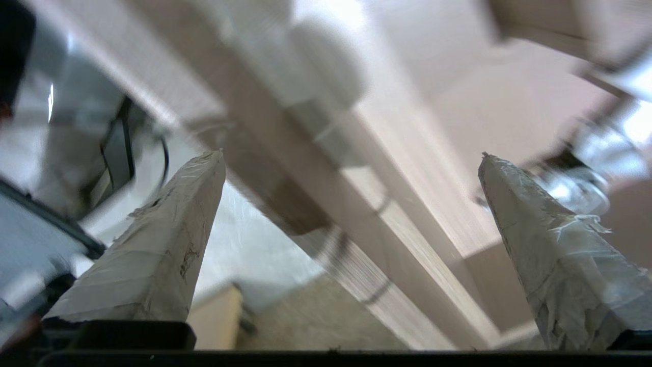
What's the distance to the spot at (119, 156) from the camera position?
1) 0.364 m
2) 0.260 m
1) 0.364 m
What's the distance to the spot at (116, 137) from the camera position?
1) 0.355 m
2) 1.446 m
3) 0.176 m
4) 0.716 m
1) 0.355 m
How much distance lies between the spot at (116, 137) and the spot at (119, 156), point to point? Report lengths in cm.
2.2 cm
